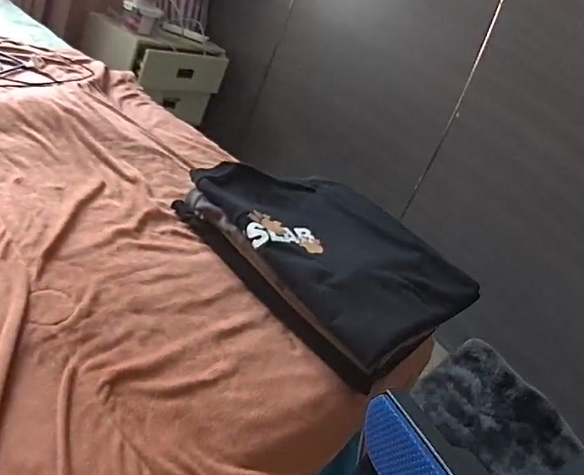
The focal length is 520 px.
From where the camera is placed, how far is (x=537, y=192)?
4.422ft

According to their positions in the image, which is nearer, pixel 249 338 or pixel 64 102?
pixel 249 338

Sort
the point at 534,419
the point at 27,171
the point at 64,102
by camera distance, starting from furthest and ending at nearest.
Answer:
1. the point at 534,419
2. the point at 64,102
3. the point at 27,171

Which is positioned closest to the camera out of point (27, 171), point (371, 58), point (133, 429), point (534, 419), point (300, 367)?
point (133, 429)

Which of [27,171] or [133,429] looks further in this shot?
[27,171]

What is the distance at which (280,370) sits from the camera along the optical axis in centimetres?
52.9

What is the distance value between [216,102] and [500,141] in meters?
1.132

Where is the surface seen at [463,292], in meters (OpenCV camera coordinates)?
(0.236, 0.072, 0.673)

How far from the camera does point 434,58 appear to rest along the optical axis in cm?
147.3

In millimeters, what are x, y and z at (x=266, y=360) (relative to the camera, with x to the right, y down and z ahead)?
(-24, 128, 529)

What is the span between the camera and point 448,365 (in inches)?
55.42

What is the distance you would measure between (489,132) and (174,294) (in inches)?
46.33

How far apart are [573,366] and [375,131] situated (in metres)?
0.955

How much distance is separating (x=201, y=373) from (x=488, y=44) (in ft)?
4.304

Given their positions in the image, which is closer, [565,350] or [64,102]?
[64,102]

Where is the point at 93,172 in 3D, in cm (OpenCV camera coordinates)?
(-28.3, -9.5, 69.9)

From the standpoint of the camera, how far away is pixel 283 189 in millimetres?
764

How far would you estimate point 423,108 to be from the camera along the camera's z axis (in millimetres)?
1525

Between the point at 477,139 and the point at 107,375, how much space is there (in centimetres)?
130.8

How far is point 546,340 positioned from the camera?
4.503 ft

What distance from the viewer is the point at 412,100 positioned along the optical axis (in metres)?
1.541

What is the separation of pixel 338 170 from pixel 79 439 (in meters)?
1.477

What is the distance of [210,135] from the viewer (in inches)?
81.17
